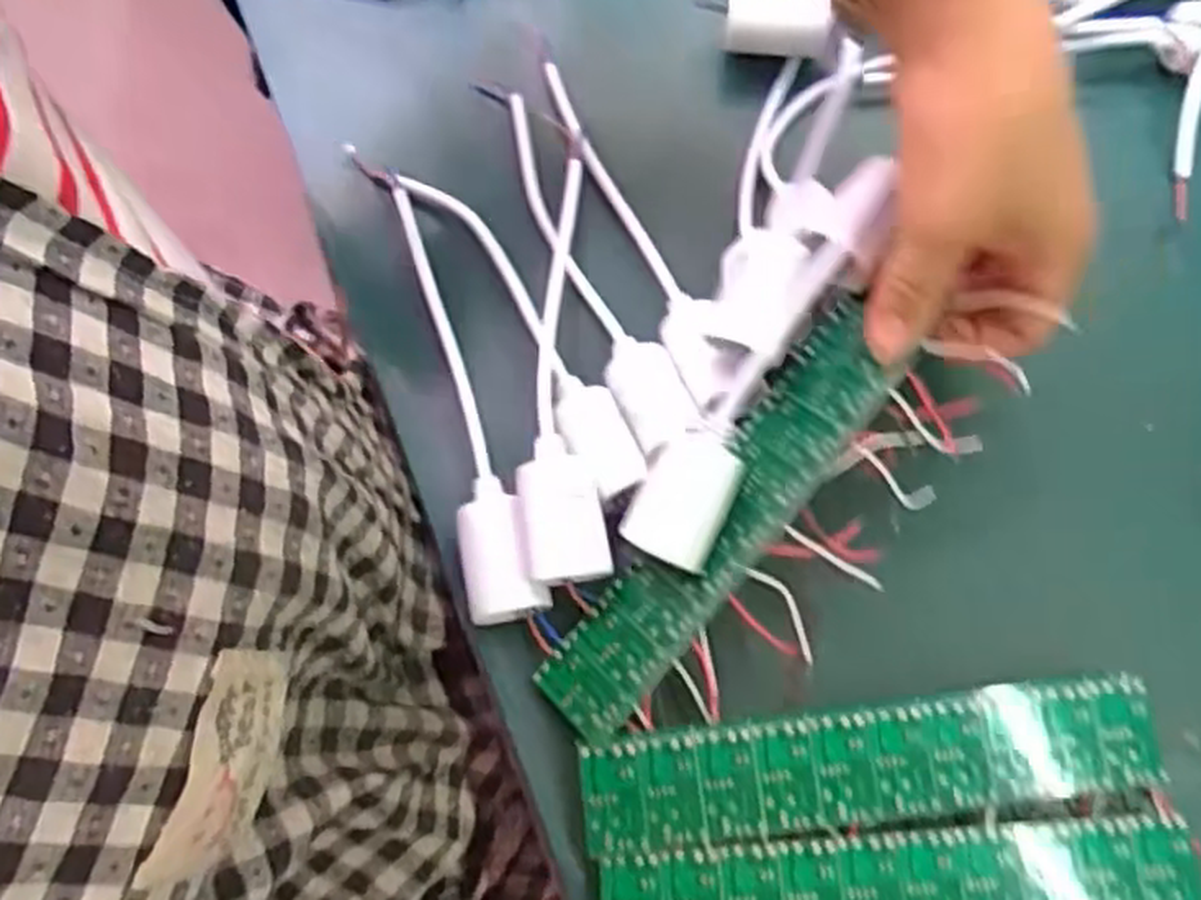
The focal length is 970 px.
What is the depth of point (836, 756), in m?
0.338
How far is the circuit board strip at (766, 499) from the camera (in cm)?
35.5
